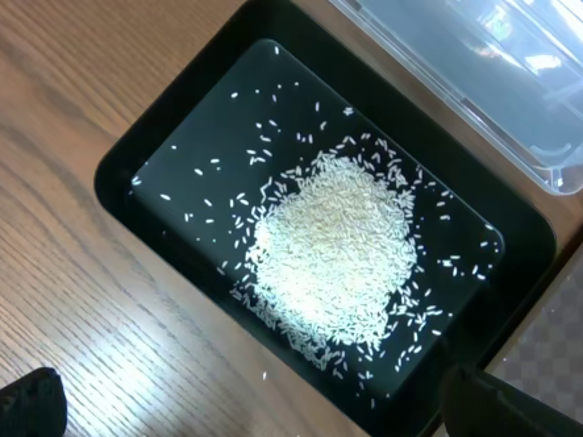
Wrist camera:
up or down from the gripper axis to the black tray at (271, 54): Up
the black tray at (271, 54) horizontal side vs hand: Right
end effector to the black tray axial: 281 mm
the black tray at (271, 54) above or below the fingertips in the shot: Above
